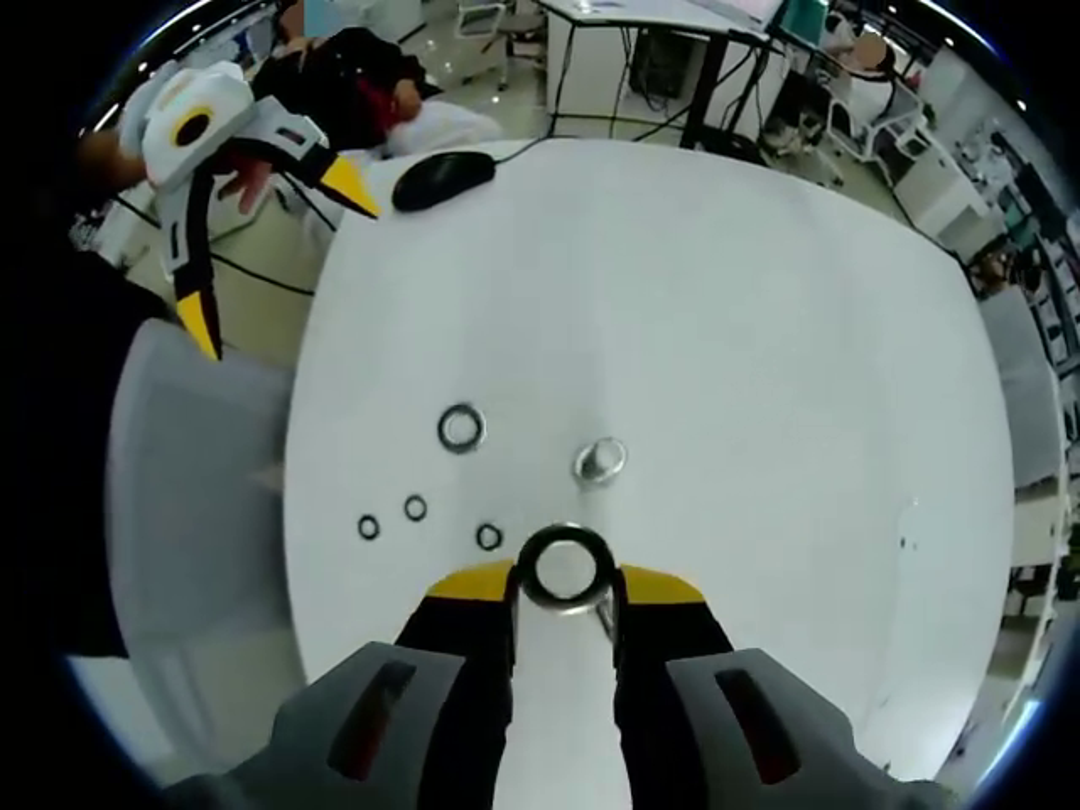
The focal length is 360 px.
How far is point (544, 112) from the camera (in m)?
1.455
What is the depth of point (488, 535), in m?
0.226
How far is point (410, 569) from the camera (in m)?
0.219
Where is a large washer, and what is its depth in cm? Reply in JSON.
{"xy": [566, 566], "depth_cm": 22.1}
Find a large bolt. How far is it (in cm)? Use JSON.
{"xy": [599, 461], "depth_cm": 21.7}
